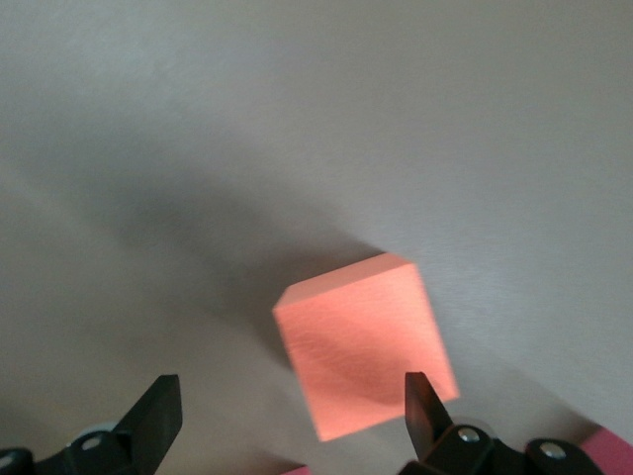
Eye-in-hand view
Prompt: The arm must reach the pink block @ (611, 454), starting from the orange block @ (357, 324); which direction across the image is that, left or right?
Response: right

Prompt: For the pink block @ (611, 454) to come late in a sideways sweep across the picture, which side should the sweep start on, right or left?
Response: left

